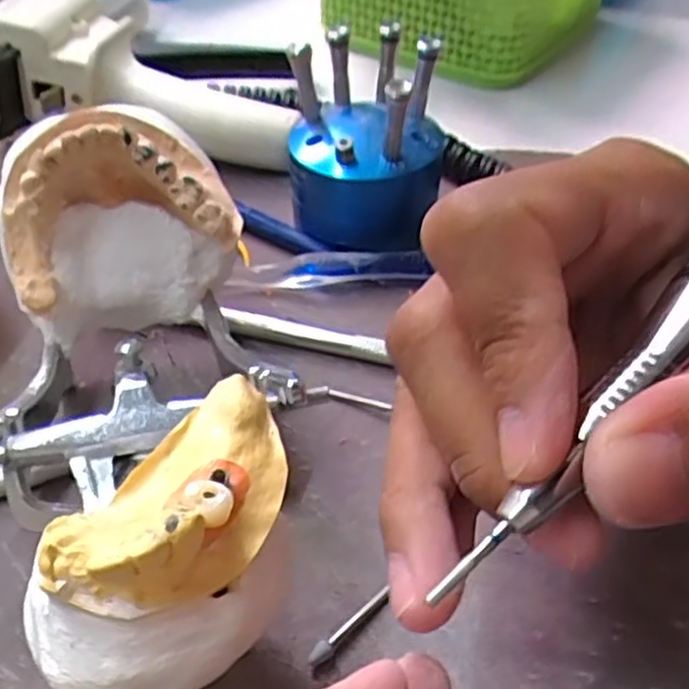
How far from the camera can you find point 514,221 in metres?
0.12

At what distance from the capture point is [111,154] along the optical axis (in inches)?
8.57

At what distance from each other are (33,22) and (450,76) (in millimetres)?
210

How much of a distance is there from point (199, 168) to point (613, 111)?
29.5cm

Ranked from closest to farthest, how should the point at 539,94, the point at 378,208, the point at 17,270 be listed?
1. the point at 17,270
2. the point at 378,208
3. the point at 539,94

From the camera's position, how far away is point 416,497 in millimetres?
138

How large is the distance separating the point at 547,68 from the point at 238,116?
0.19m

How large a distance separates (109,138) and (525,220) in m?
0.13

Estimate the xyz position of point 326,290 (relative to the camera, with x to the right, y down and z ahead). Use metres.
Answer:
(-0.007, -0.020, 0.282)

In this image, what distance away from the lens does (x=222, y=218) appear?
0.713 ft

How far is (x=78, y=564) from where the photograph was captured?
0.12 meters

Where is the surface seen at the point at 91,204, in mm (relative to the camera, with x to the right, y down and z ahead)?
(-77, -42, 226)

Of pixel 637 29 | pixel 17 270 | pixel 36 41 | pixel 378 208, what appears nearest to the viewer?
pixel 17 270

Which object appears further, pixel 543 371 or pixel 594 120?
pixel 594 120

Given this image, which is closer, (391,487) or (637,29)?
(391,487)

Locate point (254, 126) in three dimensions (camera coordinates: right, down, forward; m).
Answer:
(-0.039, -0.094, 0.325)

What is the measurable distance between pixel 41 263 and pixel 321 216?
108mm

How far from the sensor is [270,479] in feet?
0.49

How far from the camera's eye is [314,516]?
0.695 feet

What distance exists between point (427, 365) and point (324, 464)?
0.317 feet

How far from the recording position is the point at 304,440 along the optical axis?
9.06 inches

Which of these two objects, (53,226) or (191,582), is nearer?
(191,582)

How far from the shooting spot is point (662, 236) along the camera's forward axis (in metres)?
0.14
